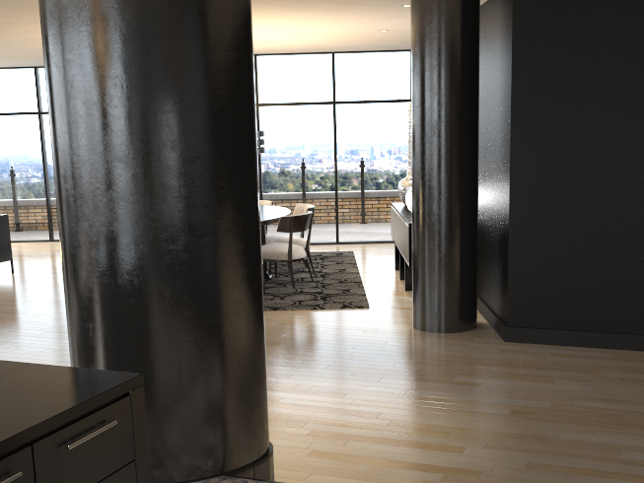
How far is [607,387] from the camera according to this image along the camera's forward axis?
565 cm

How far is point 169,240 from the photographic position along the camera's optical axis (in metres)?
3.61

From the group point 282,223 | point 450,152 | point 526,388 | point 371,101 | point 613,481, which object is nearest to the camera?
point 613,481

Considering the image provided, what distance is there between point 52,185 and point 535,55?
374 inches

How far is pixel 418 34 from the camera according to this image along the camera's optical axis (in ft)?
23.1

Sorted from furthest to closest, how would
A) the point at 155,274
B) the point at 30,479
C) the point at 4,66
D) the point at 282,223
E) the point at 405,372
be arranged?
1. the point at 4,66
2. the point at 282,223
3. the point at 405,372
4. the point at 155,274
5. the point at 30,479

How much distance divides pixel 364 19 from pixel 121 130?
5594 mm

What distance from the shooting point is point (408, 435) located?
16.0 feet

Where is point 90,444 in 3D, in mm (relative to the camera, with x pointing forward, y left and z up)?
(2212, 598, -522)

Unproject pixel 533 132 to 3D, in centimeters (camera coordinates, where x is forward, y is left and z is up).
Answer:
(665, -159, 82)

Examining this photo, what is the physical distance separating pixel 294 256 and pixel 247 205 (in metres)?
5.60

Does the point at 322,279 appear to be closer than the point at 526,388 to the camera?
No

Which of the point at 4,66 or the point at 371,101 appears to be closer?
the point at 371,101

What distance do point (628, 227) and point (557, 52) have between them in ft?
4.55

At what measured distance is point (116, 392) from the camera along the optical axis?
2.32 m

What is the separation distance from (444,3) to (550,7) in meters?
0.84

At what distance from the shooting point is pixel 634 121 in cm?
637

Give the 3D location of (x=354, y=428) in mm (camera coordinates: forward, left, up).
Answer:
(5012, -190, -1089)

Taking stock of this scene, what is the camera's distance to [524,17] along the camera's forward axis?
6.57 metres

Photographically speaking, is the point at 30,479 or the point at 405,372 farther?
the point at 405,372

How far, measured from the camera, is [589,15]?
6.40 meters

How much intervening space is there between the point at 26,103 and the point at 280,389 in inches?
381

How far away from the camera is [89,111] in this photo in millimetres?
3508
